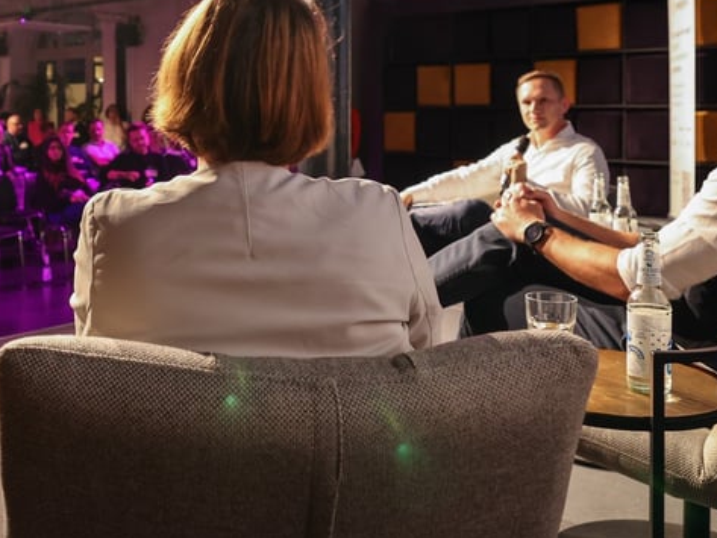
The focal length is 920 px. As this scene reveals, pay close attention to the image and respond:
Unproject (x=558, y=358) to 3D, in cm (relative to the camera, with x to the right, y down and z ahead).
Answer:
(25, 11, 127)

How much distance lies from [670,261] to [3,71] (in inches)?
725

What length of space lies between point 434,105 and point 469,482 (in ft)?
34.6

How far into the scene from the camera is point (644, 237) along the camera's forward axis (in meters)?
2.14

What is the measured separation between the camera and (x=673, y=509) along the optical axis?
3.36 metres

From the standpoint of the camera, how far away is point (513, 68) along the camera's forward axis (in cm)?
1092

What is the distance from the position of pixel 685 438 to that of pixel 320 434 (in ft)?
4.54

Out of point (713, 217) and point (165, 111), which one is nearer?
point (165, 111)

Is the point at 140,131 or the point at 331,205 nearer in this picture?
the point at 331,205

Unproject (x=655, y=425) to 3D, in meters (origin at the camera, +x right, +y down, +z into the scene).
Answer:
(0.50, 0.27, 1.77)

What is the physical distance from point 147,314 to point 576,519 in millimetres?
2111

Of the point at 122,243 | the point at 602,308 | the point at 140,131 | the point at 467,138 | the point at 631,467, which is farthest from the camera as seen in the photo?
the point at 467,138

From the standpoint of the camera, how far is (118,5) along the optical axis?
14.8 meters

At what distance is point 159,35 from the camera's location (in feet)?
47.1

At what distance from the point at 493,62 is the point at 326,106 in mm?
9805

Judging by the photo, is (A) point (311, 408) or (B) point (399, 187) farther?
(B) point (399, 187)

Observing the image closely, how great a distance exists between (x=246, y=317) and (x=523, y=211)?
5.39 ft

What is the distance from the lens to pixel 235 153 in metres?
1.47

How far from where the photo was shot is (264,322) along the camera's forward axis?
4.45ft

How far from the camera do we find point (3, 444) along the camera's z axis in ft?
3.72

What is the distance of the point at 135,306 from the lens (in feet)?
4.42

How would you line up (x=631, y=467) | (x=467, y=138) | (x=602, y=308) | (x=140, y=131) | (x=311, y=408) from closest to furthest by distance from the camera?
1. (x=311, y=408)
2. (x=631, y=467)
3. (x=602, y=308)
4. (x=140, y=131)
5. (x=467, y=138)

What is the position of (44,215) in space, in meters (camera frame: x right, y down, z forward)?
(-2.46, -0.42, 6.91)
